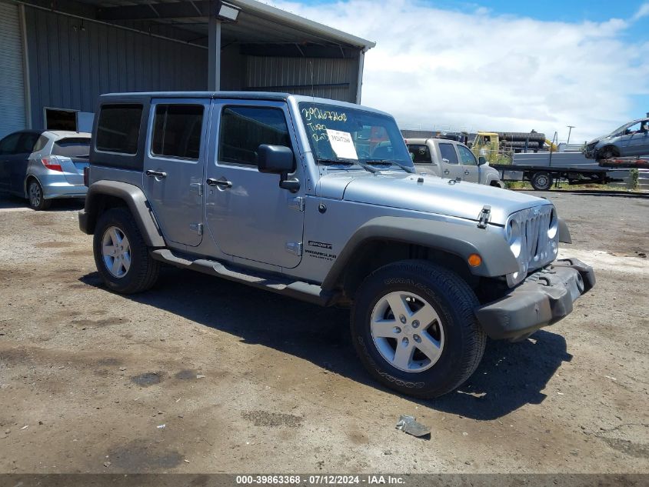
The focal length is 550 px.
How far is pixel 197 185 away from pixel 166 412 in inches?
85.0

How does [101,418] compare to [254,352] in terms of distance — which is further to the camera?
[254,352]

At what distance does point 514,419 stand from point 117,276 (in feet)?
13.0

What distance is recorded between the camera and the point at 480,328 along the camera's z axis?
341 centimetres

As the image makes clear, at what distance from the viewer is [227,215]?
4.66m

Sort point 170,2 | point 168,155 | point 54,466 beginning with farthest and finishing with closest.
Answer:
point 170,2 > point 168,155 > point 54,466

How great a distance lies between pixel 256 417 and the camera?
334cm

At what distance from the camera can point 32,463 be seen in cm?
280

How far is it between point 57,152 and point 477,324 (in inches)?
369

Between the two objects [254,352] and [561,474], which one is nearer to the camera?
[561,474]

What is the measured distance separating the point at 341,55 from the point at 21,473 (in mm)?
17468

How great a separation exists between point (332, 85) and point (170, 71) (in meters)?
5.52

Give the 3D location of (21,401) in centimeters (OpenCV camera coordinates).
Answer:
(-187, 97, 342)

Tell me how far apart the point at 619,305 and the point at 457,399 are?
3159 millimetres

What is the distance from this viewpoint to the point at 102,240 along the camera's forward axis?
5655mm

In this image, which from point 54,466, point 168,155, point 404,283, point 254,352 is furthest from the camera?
point 168,155

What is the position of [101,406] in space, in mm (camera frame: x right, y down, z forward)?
(-1368, 1001, 3401)

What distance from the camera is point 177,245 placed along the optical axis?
5175mm

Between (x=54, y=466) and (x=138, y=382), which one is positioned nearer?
(x=54, y=466)

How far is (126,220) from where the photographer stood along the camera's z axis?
5377mm

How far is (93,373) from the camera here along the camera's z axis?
3850mm

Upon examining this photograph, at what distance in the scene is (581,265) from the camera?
14.3 feet

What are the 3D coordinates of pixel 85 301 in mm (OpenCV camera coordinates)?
(-2304, 564, 5342)
